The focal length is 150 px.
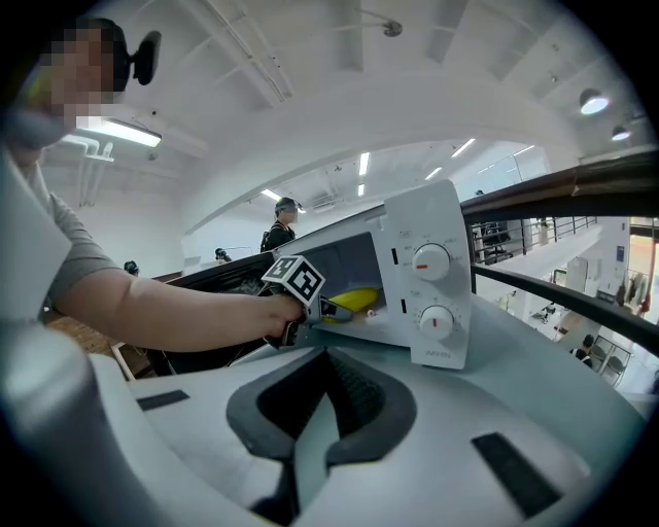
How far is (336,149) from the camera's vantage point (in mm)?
1684

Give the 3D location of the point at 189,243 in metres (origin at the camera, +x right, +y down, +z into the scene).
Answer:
(-2.779, -0.507, 2.470)

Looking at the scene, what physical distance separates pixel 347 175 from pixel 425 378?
192.47 inches

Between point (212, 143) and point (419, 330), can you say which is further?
point (212, 143)

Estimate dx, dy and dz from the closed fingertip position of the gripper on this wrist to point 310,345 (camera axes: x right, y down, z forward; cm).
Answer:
(-3.9, 13.1, 24.4)

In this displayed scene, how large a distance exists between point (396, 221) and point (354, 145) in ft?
6.93

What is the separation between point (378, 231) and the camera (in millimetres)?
212

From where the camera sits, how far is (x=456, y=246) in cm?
12.8

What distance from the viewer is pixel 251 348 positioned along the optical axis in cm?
36.3

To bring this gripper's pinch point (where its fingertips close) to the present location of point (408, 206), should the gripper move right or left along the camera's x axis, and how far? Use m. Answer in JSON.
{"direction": "right", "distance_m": 0.091}

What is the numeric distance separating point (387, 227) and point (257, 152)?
2.55 metres

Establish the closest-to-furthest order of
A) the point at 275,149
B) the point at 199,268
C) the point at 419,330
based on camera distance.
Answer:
the point at 419,330 → the point at 275,149 → the point at 199,268

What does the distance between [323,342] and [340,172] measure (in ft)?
14.98

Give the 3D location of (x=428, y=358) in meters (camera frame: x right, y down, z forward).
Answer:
(0.140, 0.127, 0.180)

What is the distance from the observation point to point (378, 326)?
27.9cm

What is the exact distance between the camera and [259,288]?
0.40 meters

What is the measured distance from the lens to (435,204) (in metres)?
0.13

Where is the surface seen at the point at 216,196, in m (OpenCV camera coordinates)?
(-1.829, -1.181, 2.068)

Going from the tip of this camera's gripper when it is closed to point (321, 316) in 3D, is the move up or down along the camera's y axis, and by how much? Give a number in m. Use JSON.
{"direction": "down", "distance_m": 0.040}

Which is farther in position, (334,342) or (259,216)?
(259,216)

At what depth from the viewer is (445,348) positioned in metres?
0.16

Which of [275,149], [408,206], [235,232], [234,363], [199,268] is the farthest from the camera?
[235,232]

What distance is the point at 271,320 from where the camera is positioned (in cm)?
23.8

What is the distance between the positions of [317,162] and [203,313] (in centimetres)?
215.8

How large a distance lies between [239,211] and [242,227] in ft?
1.67

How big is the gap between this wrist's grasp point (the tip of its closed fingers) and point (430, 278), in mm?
124

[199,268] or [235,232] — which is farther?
[235,232]
